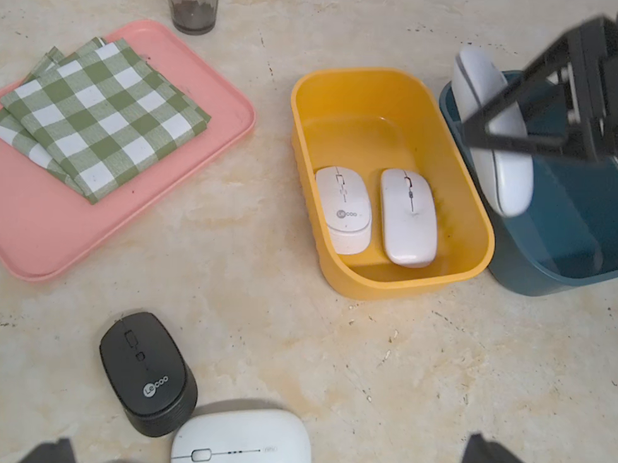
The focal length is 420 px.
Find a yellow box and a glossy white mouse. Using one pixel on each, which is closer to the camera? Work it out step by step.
Yellow box: at (370, 125), depth ≈ 50.9 cm
Glossy white mouse: at (408, 204), depth ≈ 42.9 cm
Comparison: 42.9 < 50.9
Closer: glossy white mouse
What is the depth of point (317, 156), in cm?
47.7
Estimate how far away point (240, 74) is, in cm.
52.9
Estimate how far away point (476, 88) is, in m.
0.286
